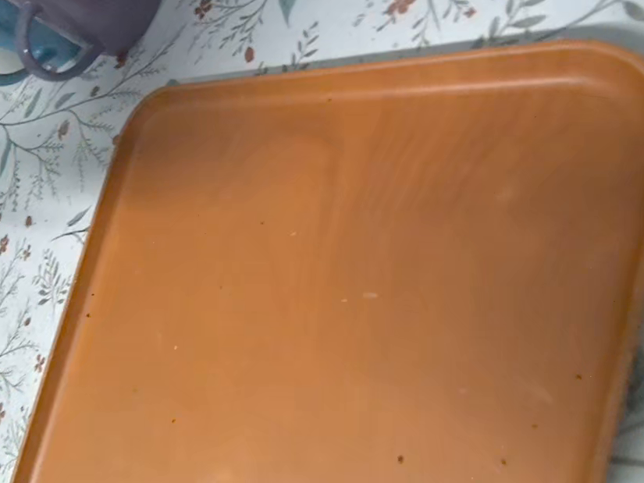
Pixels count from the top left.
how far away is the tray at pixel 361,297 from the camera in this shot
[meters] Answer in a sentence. The distance from the camera to the tray at pixel 361,297 is 0.213 meters.
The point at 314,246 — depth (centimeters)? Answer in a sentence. The point at 314,246 sits 23.1 centimeters from the camera.
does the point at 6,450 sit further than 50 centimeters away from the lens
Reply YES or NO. NO.
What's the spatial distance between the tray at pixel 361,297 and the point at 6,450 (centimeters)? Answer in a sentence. Between the tray at pixel 361,297 and the point at 6,450, the distance is 27.2 centimeters.
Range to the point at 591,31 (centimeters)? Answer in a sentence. Looking through the camera, the point at 591,31 is about 20.6 centimeters away.
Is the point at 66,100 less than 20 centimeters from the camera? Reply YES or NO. NO.
